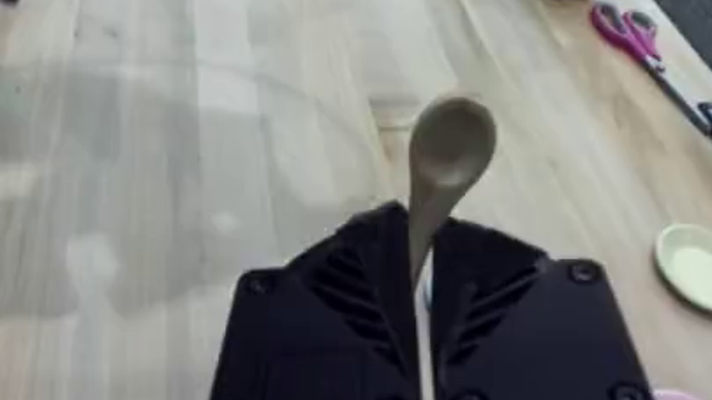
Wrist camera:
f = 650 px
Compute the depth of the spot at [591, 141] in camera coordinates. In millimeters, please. approximately 561 mm
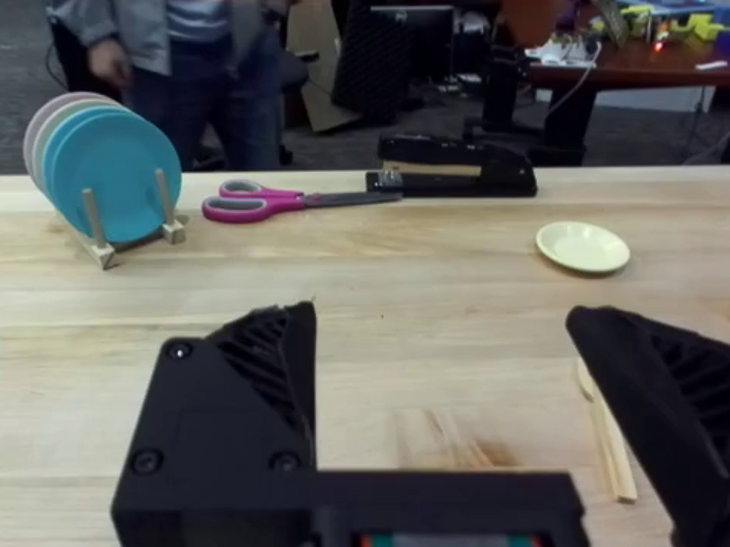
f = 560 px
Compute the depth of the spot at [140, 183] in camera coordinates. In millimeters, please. approximately 492 mm
